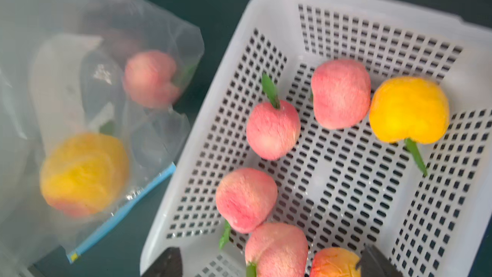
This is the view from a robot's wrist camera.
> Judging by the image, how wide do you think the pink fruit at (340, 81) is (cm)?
6 cm
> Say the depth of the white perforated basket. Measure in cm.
31 cm
